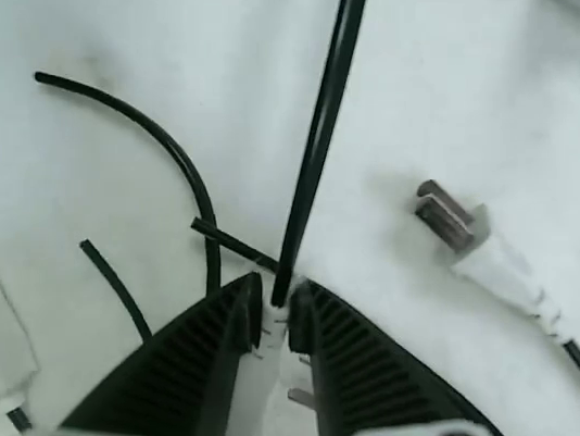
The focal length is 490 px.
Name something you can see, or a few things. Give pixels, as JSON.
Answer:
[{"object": "white plug", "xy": [250, 388]}, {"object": "black cord", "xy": [323, 134]}]

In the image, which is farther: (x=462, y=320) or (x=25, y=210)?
(x=25, y=210)

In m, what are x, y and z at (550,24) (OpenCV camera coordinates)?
(0.068, -0.050, 0.130)

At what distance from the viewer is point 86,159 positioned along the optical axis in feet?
0.541

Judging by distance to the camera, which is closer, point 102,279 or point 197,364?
point 197,364

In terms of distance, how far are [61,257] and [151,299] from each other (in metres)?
0.036

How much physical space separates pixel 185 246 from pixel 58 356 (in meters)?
0.067

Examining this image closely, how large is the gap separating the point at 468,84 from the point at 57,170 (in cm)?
13.3

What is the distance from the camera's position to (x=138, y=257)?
0.544ft

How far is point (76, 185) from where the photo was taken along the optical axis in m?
0.167

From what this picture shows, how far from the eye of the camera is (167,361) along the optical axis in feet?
0.314

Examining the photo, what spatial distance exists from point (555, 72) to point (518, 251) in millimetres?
49

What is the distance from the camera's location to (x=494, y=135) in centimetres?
13.7

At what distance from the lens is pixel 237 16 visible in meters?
0.147

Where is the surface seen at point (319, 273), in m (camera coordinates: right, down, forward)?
(0.009, 0.017, 0.155)

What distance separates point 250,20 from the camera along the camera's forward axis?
0.146 m

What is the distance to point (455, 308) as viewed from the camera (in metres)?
0.147

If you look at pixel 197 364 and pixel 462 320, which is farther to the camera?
pixel 462 320
